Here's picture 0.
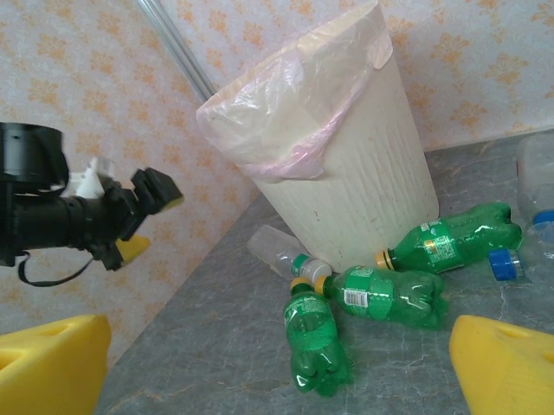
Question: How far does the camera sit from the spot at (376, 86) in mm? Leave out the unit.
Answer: 365

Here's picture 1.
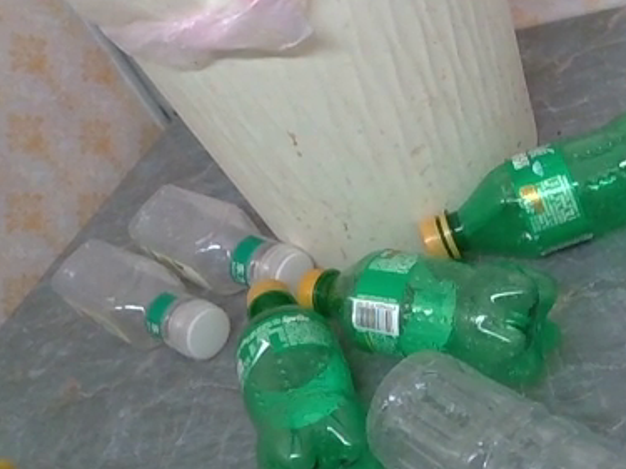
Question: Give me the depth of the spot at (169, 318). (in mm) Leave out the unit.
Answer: 463

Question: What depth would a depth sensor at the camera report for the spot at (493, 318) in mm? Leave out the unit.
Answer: 312

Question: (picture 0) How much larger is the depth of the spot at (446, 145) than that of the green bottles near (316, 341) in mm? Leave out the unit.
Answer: 273

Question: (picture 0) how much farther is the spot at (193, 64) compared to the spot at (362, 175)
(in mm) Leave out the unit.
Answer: 471

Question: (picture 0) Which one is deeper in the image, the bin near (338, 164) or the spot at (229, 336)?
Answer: spot at (229, 336)

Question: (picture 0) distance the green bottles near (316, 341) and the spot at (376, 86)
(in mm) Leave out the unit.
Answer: 285

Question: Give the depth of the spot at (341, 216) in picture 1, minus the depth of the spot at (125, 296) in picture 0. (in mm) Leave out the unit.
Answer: -313

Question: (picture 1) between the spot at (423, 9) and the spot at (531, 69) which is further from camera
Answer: spot at (531, 69)

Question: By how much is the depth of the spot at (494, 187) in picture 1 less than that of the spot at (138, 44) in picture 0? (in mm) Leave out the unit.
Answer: 409

